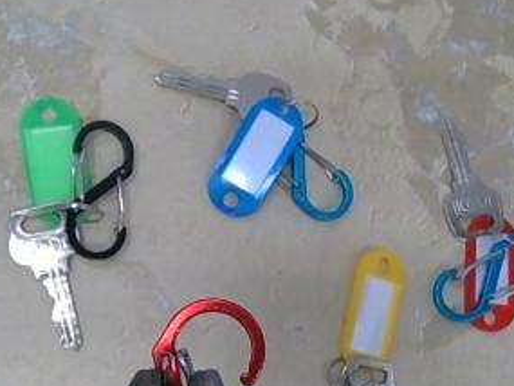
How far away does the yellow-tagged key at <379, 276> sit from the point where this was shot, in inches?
10.9 in

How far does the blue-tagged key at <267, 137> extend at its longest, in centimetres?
4.8 cm

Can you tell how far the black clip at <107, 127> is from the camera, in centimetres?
25.7 cm

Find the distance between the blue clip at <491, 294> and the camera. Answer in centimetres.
28.4 cm

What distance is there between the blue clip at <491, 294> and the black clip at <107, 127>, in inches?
6.5 in

